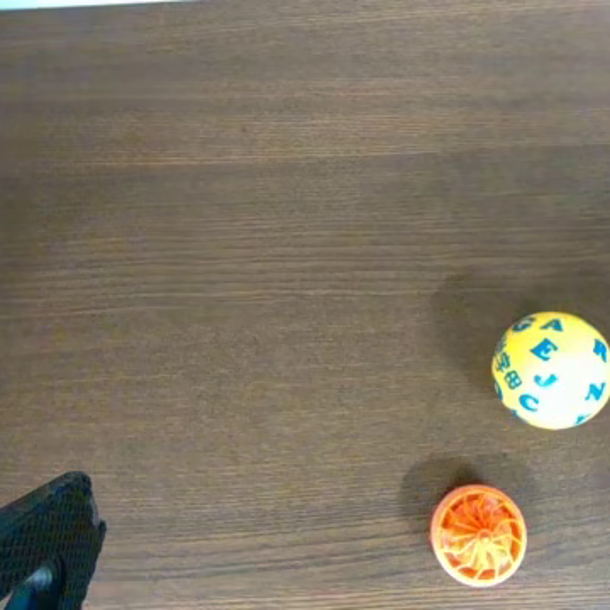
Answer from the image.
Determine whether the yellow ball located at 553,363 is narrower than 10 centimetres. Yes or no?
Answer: yes
